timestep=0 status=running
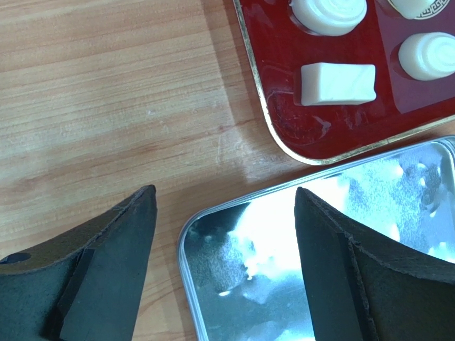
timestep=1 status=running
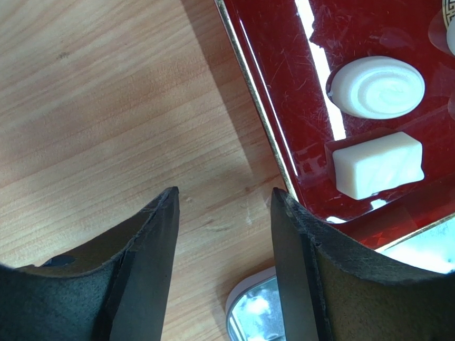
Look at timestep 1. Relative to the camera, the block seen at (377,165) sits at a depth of one hundred forty-six millimetres.
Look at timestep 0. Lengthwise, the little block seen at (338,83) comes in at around thirty-eight millimetres.
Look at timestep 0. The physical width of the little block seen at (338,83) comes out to twenty millimetres.
